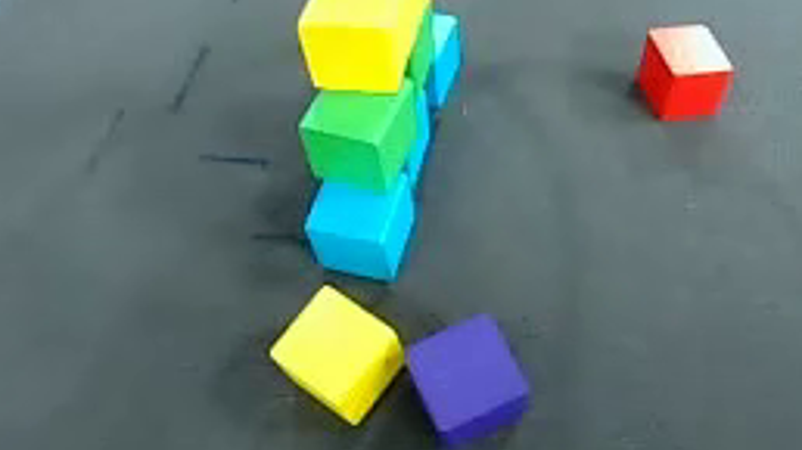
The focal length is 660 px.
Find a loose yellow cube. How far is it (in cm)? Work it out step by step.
Location: (337, 349)
Opposite edges: (308, 396), (370, 314)
Span in the image = sqrt((370 - 308)**2 + (396 - 314)**2) = 103 px
Actual span ~ 3.3 cm
Distance from the camera = focal length * actual span / span in the image = 660 * 3.3 / 103 = 21.1 cm
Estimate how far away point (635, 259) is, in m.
0.25
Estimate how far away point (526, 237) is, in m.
0.25
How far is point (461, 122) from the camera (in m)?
0.28
